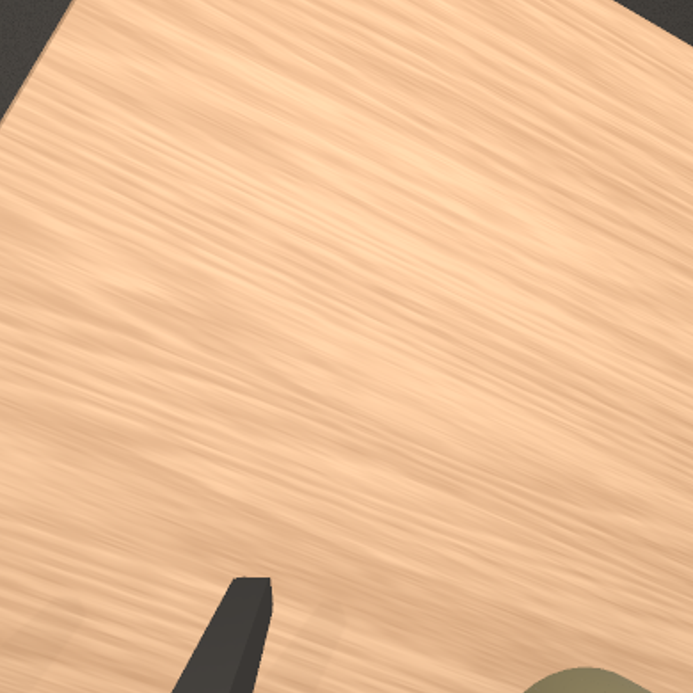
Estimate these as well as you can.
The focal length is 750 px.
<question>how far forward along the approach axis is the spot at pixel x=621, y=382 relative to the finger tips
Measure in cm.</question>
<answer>18.5 cm</answer>
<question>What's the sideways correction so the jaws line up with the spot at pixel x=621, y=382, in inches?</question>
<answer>right by 2.8 in</answer>
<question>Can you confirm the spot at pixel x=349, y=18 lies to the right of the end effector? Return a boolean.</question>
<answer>false</answer>
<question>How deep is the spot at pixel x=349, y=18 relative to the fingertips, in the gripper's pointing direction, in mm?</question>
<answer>239 mm</answer>
